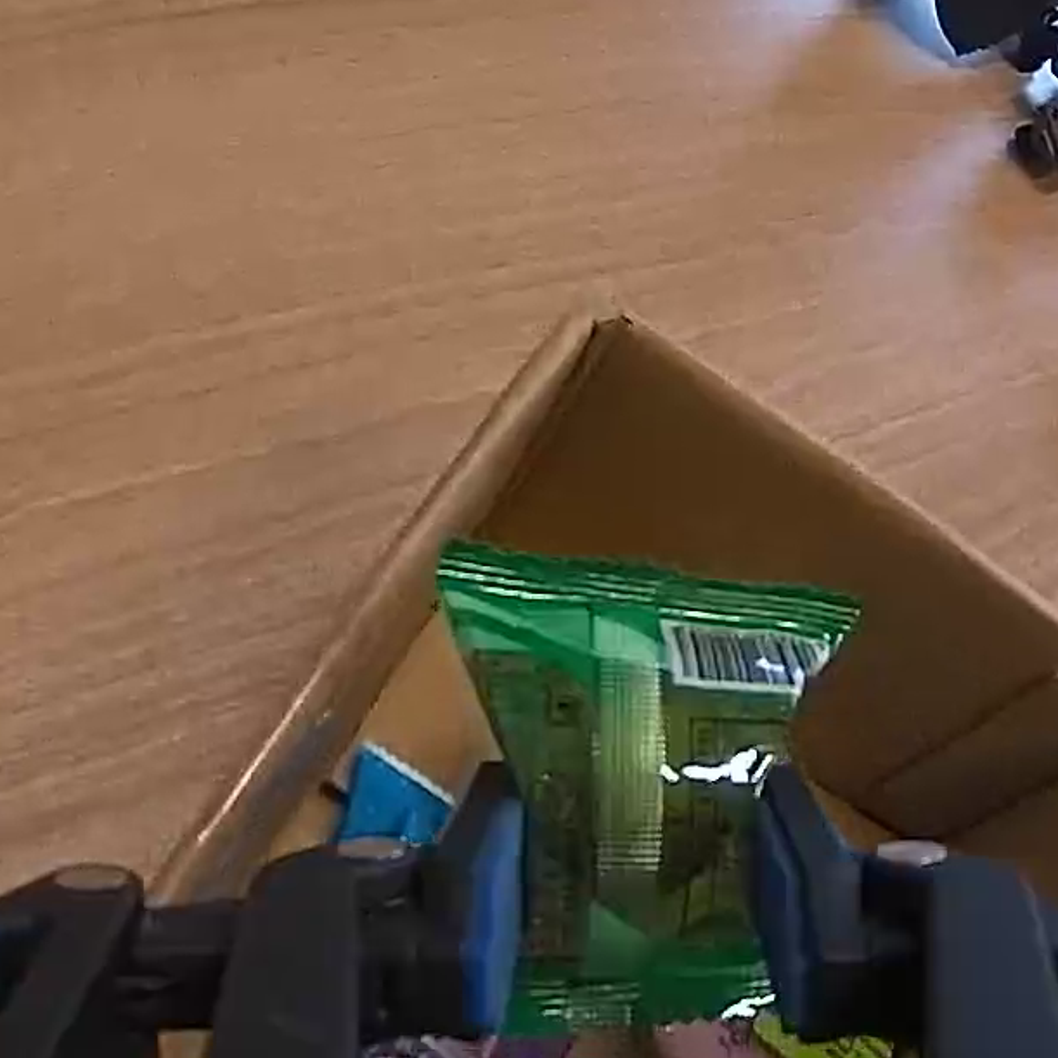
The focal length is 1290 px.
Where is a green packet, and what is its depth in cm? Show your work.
Location: (641, 695)
Edges: (590, 1025), (651, 567)
Span in pixels = √((651 − 590)² + (1025 − 567)²) = 462 px
Actual span ≈ 5.6 cm
Distance = focal length × actual span / span in pixels = 1290 × 5.6 / 462 = 15.6 cm
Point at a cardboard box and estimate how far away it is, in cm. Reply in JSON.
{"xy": [968, 719], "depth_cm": 28.6}
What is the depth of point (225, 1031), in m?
0.073
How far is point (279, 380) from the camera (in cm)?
34.2
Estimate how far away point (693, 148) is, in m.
0.464
